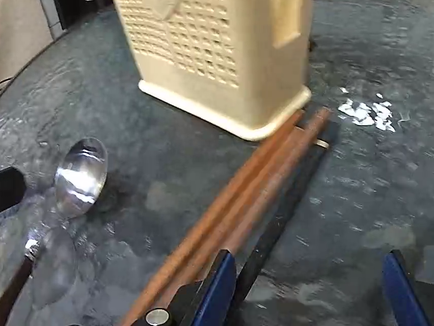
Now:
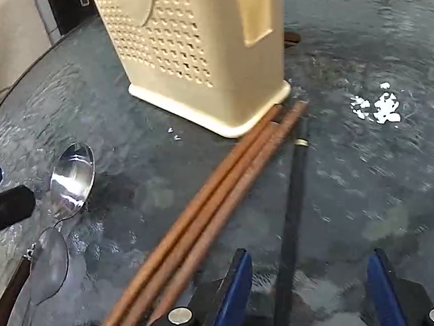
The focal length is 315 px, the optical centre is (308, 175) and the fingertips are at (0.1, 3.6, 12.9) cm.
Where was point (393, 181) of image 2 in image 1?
[415, 190]
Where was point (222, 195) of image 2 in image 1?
[245, 199]
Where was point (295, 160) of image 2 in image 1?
[319, 166]
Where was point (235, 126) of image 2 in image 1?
[255, 129]
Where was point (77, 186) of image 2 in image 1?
[86, 183]
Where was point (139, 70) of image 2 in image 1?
[154, 66]
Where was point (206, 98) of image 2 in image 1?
[227, 98]
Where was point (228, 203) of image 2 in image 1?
[252, 207]
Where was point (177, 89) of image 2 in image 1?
[194, 88]
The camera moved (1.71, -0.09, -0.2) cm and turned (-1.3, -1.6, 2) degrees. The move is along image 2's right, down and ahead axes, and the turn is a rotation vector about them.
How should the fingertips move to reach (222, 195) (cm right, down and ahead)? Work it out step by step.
Same point in image 1: (245, 199)
Lens distortion: small
Corrected for the turn = (245, 199) rotated by (1.3, 1.6, -2) degrees = (255, 194)
Shift in x = 255 − 222 = 33 px
Pixels from centre = 255 − 308 = -53 px
Depth = (focal length × move right − pixels from centre × move ahead) ÷ shift = (315 × 1.71 − (-53) × (-0.2)) ÷ 33 = (538.65 − 10.6) ÷ 33 = 528.05 ÷ 33 = 16.0 cm
Right of the camera = (x − centre x) × depth ÷ focal length = (222 − 308) × 16.0 ÷ 315 = -4.4 cm
Down from the camera = (y − centre y) × depth ÷ focal length = (195 − 175) × 16.0 ÷ 315 = 1.0 cm
Offset = (right, down, depth) − fingertips = (-4.4, 1.0, 16.0) − (0.1, 3.6, 12.9) = (-4.5, -2.6, 3.1) cm
Between the fingers? no
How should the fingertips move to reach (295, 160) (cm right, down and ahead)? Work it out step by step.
Same point in image 1: (319, 166)
Lens distortion: small
Corrected for the turn = (319, 166) rotated by (1.3, 1.6, -2) degrees = (327, 158)
Shift in x = 327 − 295 = 32 px
Pixels from centre = 327 − 308 = 19 px
Depth = (focal length × move right − pixels from centre × move ahead) ÷ shift = (315 × 1.71 − 19 × (-0.2)) ÷ 32 = (538.65 − (-3.8)) ÷ 32 = 542.45 ÷ 32 = 17.0 cm
Right of the camera = (x − centre x) × depth ÷ focal length = (295 − 308) × 17.0 ÷ 315 = -0.7 cm
Down from the camera = (y − centre y) × depth ÷ focal length = (160 − 175) × 17.0 ÷ 315 = -0.8 cm
Offset = (right, down, depth) − fingertips = (-0.7, -0.8, 17.0) − (0.1, 3.6, 12.9) = (-0.8, -4.4, 4.1) cm
Between the fingers? no
